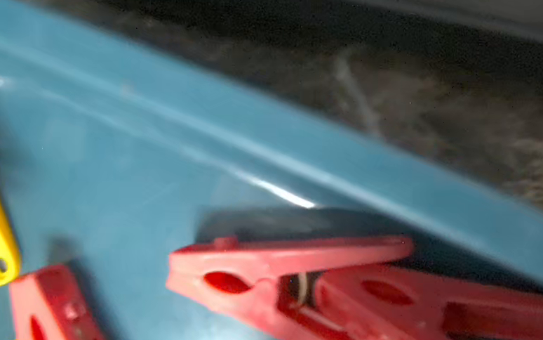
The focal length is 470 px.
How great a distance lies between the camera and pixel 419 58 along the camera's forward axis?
10.8 cm

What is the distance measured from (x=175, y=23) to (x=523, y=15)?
3.24 inches

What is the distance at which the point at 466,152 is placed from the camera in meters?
0.105

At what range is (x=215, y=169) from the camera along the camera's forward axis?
0.391ft

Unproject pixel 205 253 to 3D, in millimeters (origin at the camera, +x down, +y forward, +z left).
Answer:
(18, 109, 15)

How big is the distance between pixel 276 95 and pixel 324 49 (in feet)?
0.051

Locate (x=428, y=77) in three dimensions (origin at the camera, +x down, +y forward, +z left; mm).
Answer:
(-19, 108, -36)

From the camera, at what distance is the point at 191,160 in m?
0.121

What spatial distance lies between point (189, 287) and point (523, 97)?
3.37 inches

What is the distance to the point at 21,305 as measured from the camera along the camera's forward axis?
0.412ft

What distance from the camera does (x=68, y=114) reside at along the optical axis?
131 millimetres

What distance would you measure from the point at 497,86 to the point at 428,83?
0.050ft

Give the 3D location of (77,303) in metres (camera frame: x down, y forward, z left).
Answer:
(0.034, 0.129, 0.051)

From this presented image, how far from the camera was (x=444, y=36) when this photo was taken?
0.269 ft

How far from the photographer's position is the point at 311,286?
105mm

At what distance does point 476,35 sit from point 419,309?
5.1 cm

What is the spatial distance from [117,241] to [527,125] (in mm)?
105

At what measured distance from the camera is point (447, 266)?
103mm
